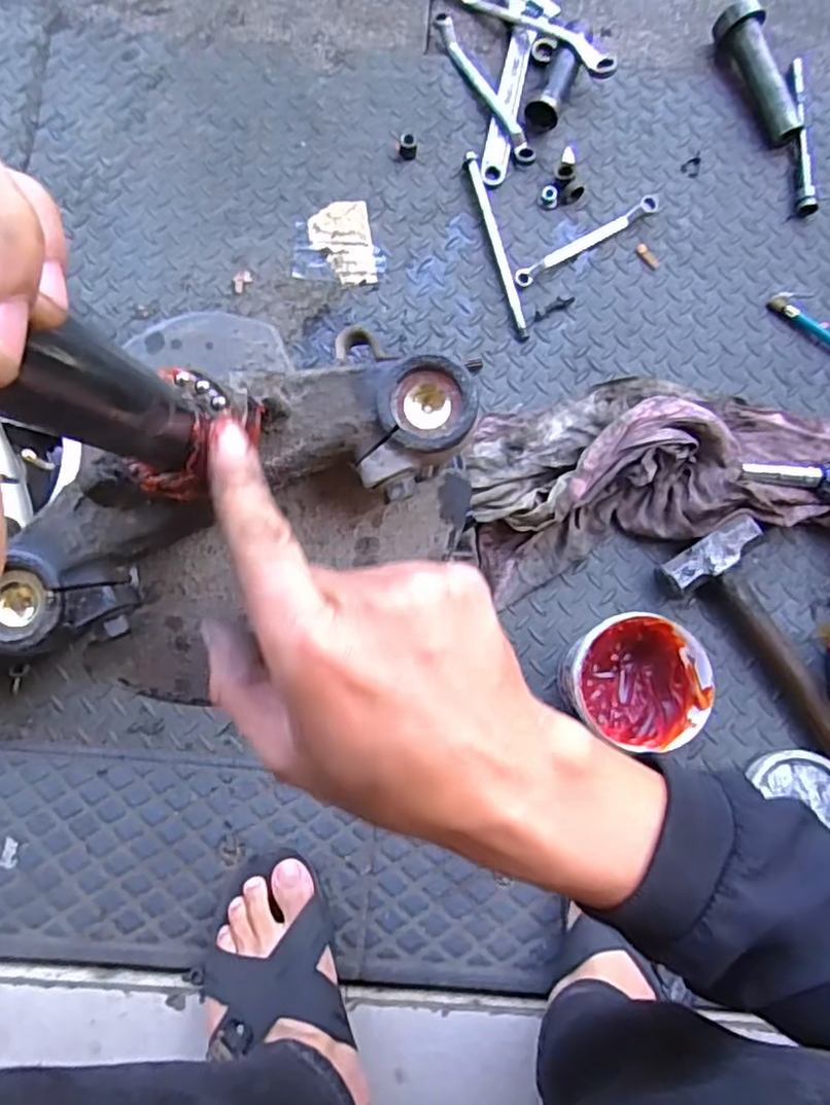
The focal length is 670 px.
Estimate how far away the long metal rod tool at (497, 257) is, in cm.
77.0
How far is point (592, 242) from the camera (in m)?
0.769
